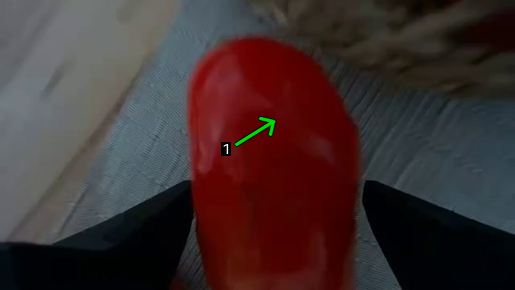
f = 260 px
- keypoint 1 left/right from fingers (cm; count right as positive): -0.5
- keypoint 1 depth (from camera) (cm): 9.3
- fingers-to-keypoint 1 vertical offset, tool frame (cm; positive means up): 3.3
